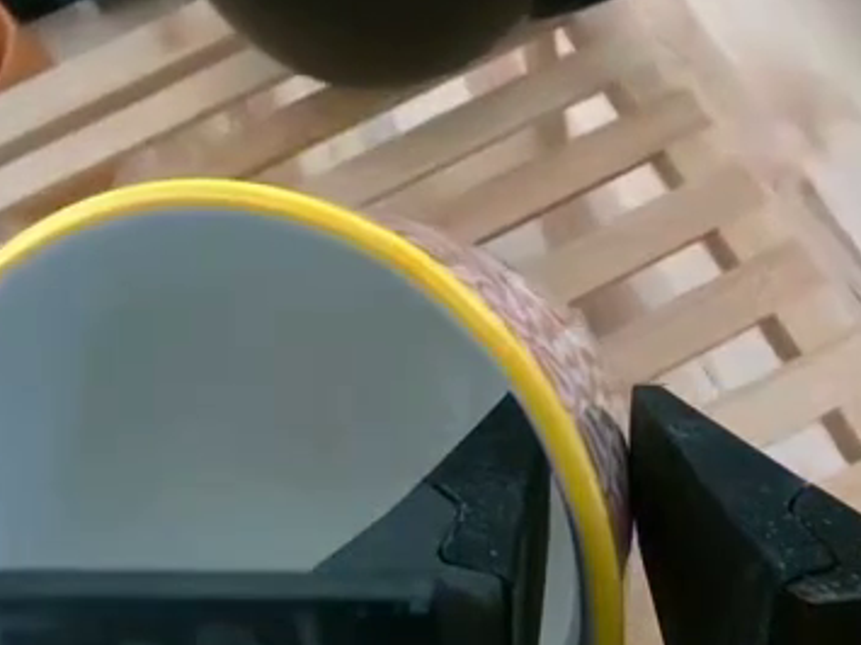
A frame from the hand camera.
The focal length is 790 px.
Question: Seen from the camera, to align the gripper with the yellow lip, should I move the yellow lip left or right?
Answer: right

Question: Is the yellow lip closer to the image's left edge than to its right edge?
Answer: yes

